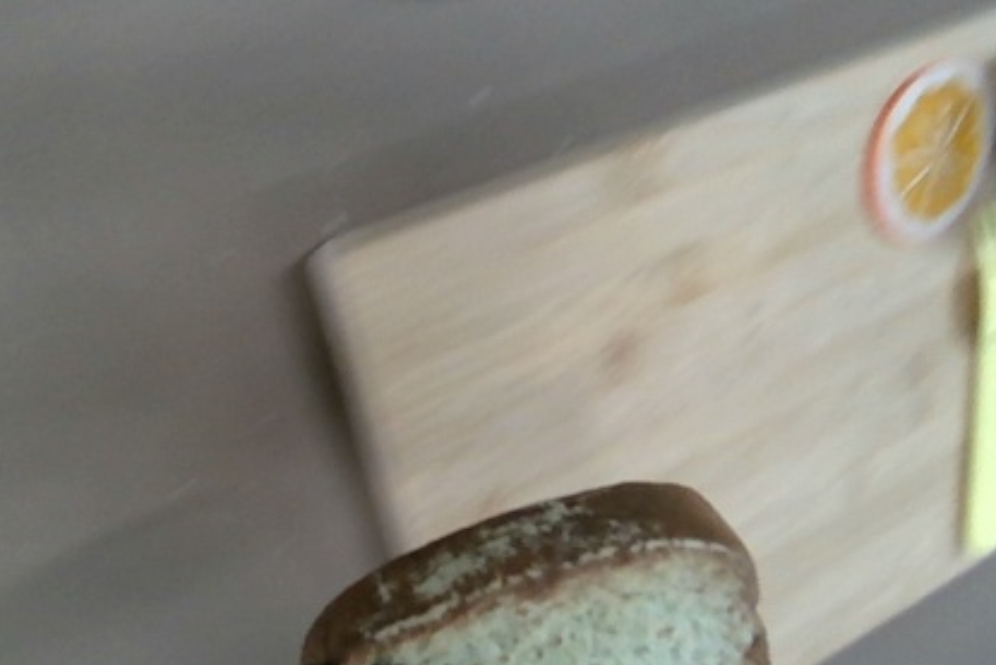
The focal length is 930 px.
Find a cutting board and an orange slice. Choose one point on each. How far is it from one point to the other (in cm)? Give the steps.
Cutting board: at (680, 301), depth ≈ 29.1 cm
Orange slice: at (930, 142), depth ≈ 30.8 cm
Difference across the image ≈ 10.5 cm
Depth difference = 30.8 - 29.1 = 1.7 cm
Distance = sqrt(difference across the image^2 + depth difference^2) = sqrt(10.5^2 + 1.7^2) = 10.6 cm
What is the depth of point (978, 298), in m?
0.35
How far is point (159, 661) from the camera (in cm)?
27.1
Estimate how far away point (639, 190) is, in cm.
27.2
